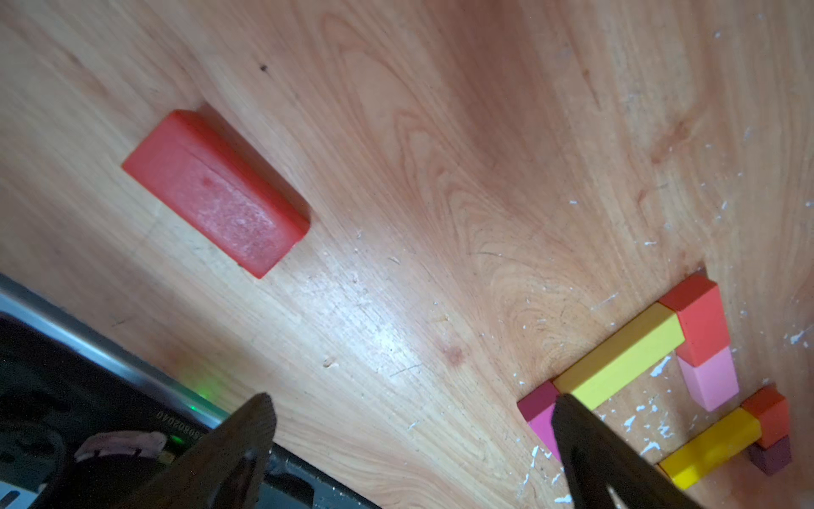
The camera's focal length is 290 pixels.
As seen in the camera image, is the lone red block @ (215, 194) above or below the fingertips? above
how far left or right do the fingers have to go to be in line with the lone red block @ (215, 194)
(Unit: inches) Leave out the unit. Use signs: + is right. -3.0
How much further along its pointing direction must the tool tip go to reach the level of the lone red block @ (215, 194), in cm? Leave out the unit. 4.5
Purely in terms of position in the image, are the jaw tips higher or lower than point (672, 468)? higher
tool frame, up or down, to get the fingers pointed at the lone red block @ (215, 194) up
